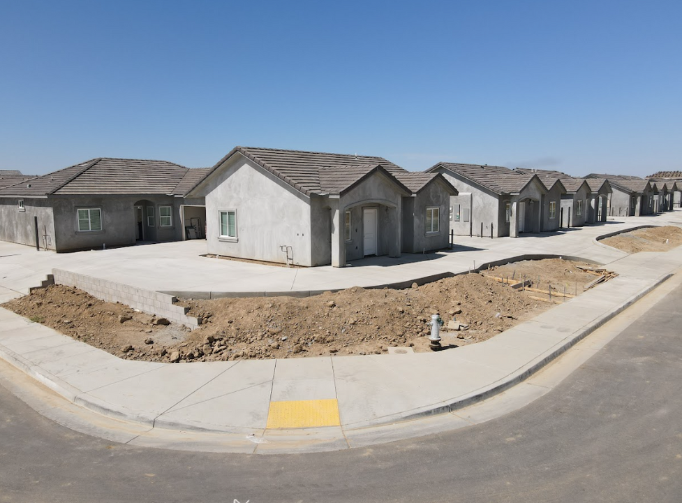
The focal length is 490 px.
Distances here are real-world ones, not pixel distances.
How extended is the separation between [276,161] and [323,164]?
2.51 meters

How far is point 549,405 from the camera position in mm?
7621

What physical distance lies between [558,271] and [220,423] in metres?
16.9

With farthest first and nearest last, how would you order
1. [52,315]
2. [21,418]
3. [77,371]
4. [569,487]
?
1. [52,315]
2. [77,371]
3. [21,418]
4. [569,487]

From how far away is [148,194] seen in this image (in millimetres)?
26750

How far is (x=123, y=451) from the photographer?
632 cm

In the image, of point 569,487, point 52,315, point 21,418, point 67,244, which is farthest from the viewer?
point 67,244

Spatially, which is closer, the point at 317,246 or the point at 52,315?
the point at 52,315

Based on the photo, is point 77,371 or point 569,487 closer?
point 569,487

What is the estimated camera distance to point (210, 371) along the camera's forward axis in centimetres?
907

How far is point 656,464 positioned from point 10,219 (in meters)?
31.6

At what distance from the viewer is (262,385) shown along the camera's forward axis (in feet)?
27.3

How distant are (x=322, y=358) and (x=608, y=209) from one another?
5119 cm

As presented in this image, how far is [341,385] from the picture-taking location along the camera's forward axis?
8.32 meters

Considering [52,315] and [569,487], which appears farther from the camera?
[52,315]

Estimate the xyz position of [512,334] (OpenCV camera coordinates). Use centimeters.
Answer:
(392, 189, 1123)

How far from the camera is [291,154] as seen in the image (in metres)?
20.5

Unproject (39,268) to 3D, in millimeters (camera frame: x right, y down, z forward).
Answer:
(-11855, 672, 19344)

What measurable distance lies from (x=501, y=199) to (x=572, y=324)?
1878cm

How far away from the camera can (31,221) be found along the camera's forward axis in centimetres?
2558

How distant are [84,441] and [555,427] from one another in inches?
253

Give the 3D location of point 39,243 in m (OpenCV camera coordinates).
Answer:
(-15.20, -0.40, 24.80)

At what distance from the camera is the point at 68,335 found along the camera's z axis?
11664 millimetres
